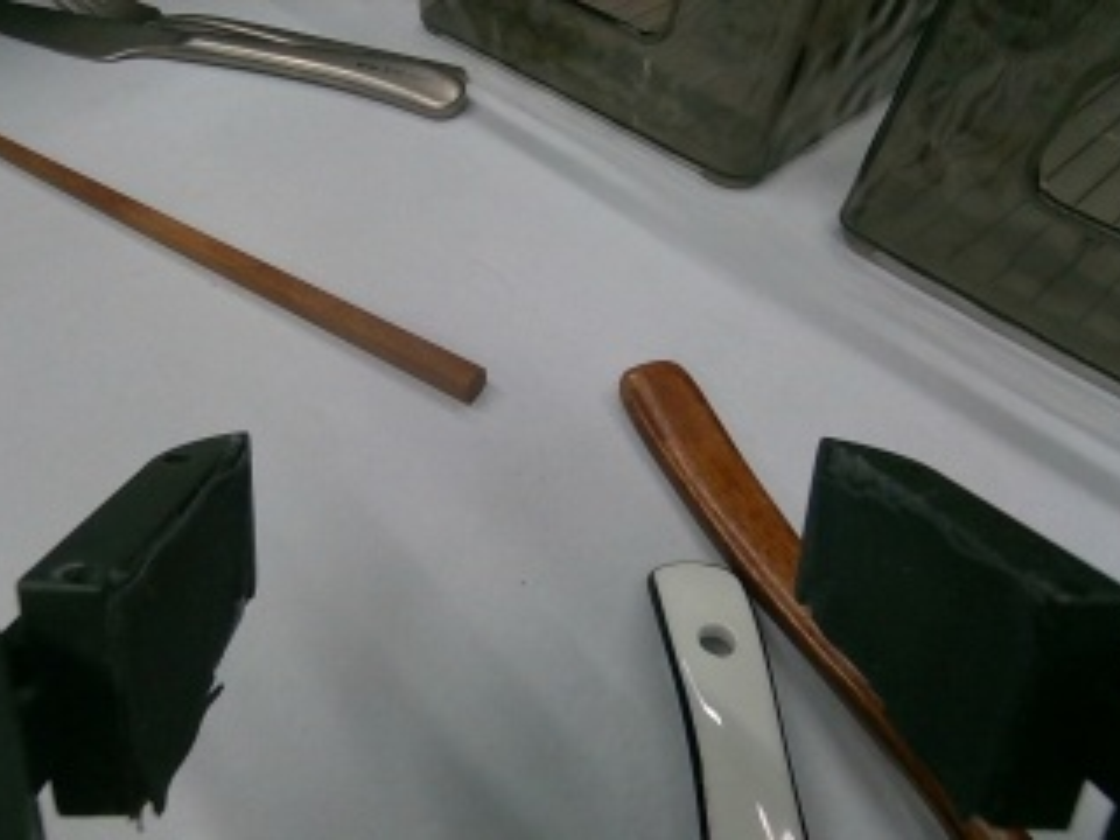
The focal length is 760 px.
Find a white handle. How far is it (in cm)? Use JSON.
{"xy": [729, 698], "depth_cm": 11.8}
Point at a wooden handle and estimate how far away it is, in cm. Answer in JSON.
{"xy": [719, 474], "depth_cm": 15.2}
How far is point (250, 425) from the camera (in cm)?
17.0
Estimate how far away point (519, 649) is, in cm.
13.6
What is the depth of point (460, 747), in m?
0.126
